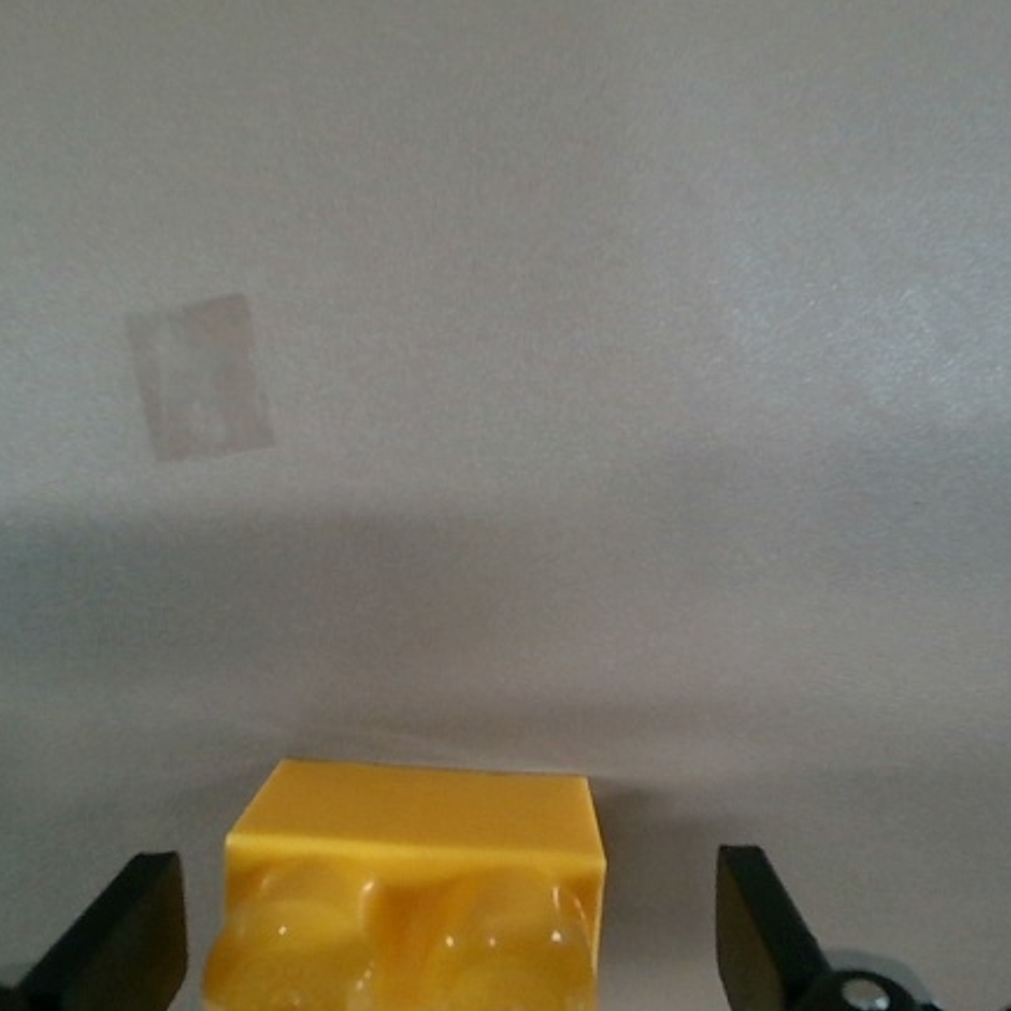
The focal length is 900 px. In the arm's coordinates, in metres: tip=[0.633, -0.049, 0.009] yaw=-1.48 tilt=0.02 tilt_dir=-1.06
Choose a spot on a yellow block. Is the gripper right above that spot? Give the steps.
Yellow block: pixel (428, 898)
Going straight down, the gripper lands at: (455, 866)
Error right in the image ≈ -0.004 m
Error up in the image ≈ 0.003 m
Image right, in the arm's axes = (cos(yaw), sin(yaw)) = (cos(-1.48), sin(-1.48)) = (0.091, -0.996)
Image up, in the arm's axes = (-sin(yaw), cos(yaw)) = (0.996, 0.091)
Move = error right × image right + error up × image up = -0.004 × (0.091, -0.996) + 0.003 × (0.996, 0.091) = (0.003, 0.004) m
New position = tip + move = (0.633, -0.049) + (0.003, 0.004) = (0.636, -0.045) m
Length of the move = √(0.003² + 0.004²) = 0.005 m
Lined up (within 0.02 m)? 0.005 < 0.02, so yes
